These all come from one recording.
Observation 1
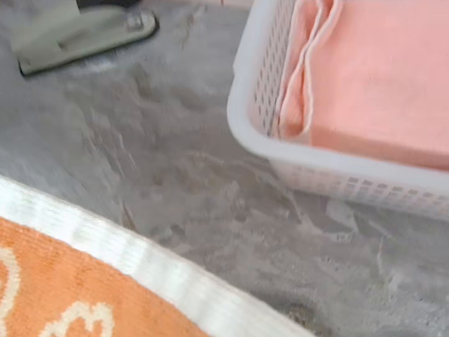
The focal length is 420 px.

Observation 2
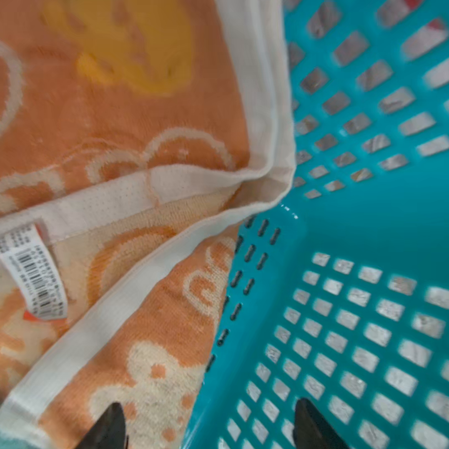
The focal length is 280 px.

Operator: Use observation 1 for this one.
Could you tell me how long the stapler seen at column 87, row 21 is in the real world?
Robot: I'd say 13.8 centimetres.
